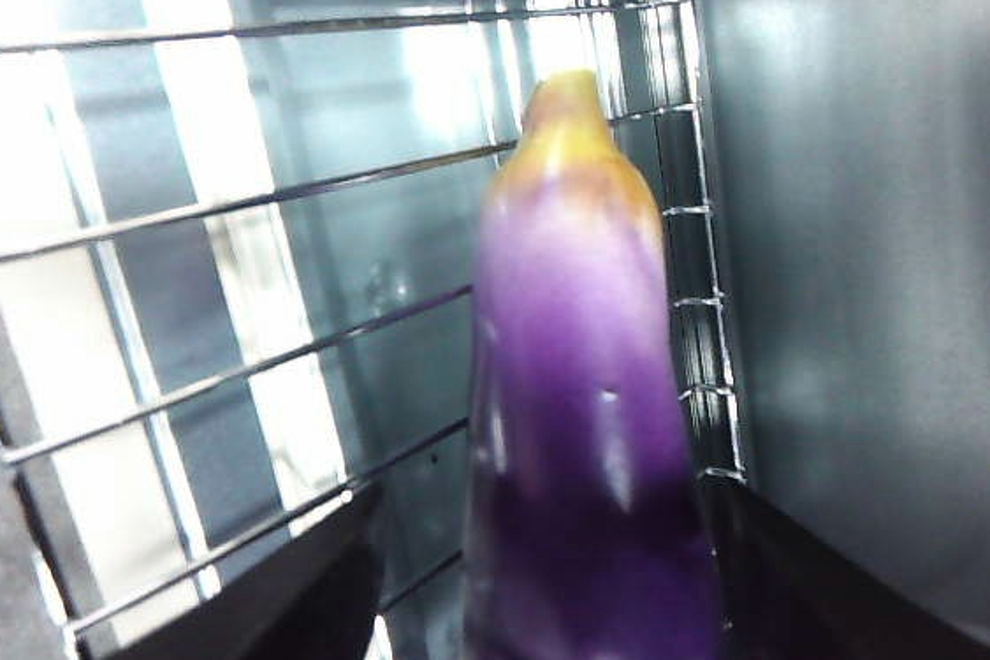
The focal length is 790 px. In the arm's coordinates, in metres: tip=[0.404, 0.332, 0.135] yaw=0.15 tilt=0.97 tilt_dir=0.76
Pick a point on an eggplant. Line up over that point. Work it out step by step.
Eggplant: at (572, 426)
Going straight down, the gripper lands at: (556, 506)
Gap right in the image: about -0.013 m (measured parallel to the ground, though from here the point appears right of the landing spot)
Gap up in the image: about 0.012 m
Image right, in the arm's axes = (cos(yaw), sin(yaw)) = (cos(0.15), sin(0.15)) = (0.989, 0.149)
Image up, in the arm's axes = (-sin(yaw), cos(yaw)) = (-0.149, 0.989)
Move = gap right * image right + gap up * image up = -0.013 * (0.989, 0.149) + 0.012 * (-0.149, 0.989) = (-0.015, 0.010) m
Goal = tip + move = (0.404, 0.332) + (-0.015, 0.010) = (0.389, 0.342) m
Length of the move = sqrt((-0.015)^2 + 0.010^2) = 0.018 m
Lined up to begin with (within 0.02 m)? 0.018 < 0.02, so yes
